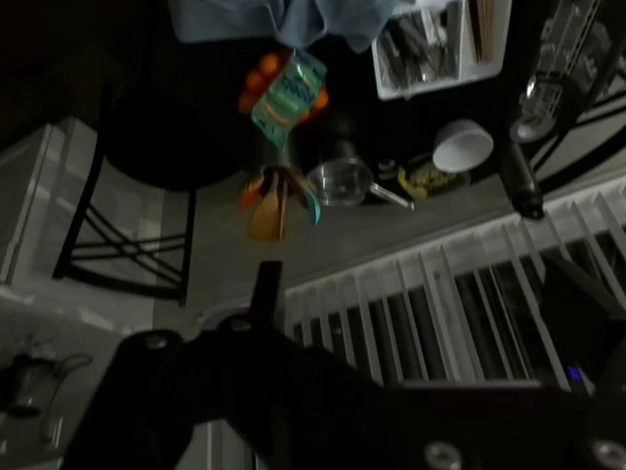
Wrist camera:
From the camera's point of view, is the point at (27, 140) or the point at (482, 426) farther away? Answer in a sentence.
Looking at the point at (482, 426) and the point at (27, 140), the one further back is the point at (27, 140).
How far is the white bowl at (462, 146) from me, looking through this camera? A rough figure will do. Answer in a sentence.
In this image, the depth of the white bowl at (462, 146) is roughly 1.2 metres.
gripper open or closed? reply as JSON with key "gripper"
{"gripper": "open"}
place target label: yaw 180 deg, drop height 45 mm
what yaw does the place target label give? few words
180 deg
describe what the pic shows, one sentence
A dim, tilted wrist-camera view of a dark table holding a cloth, a green packet, orange round items, utensils and a white bowl, with seating and white vertical slats around it and black gripper parts in the foreground.
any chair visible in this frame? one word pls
Yes
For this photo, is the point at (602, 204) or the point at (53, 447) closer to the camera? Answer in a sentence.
In this photo, of the point at (602, 204) and the point at (53, 447), the one closer to the camera is the point at (602, 204).
